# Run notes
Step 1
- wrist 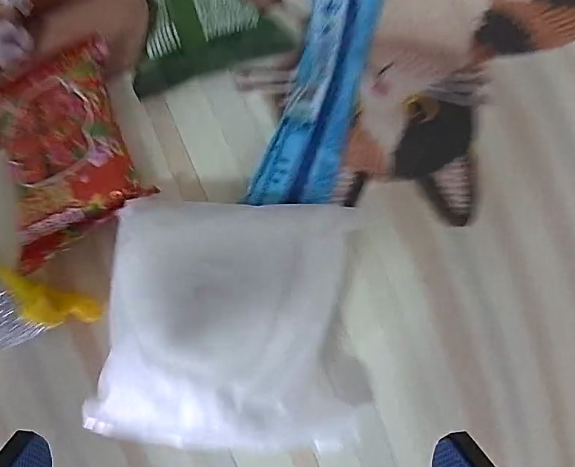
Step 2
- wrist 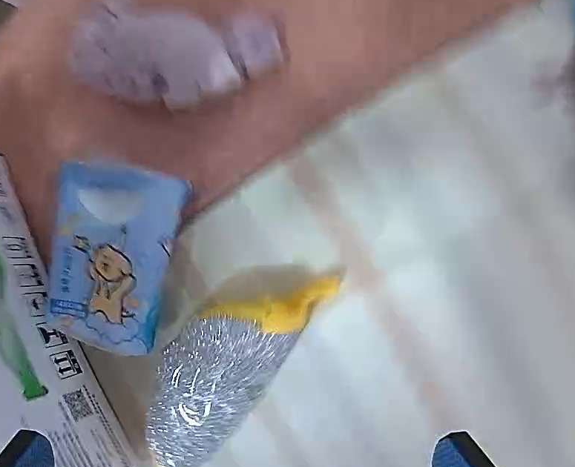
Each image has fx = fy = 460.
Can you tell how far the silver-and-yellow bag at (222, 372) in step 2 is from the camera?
About 0.208 meters
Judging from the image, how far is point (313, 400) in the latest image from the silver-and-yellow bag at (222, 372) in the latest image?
About 0.058 meters
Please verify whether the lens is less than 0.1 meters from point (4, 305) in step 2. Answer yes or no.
No
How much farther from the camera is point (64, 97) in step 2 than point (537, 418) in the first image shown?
0.051 meters
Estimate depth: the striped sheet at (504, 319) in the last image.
About 0.212 meters
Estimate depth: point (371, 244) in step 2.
About 0.230 meters
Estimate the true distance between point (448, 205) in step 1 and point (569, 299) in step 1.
About 0.097 meters
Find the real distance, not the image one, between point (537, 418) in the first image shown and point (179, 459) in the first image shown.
About 0.210 meters
